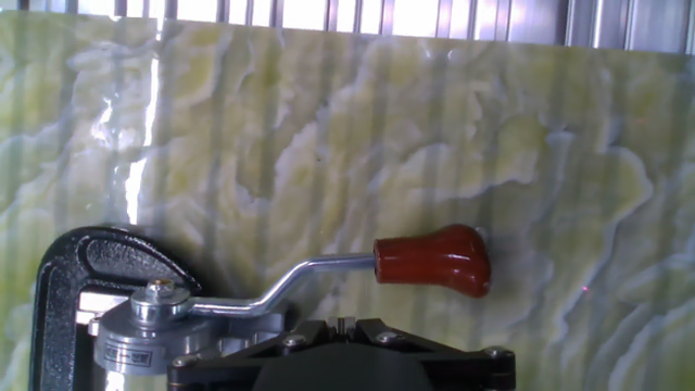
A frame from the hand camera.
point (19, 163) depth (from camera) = 38.3 cm
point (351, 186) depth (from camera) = 35.5 cm
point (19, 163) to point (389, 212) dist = 29.0 cm
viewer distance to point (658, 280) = 33.3 cm
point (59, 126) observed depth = 37.8 cm
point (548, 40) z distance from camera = 33.7 cm
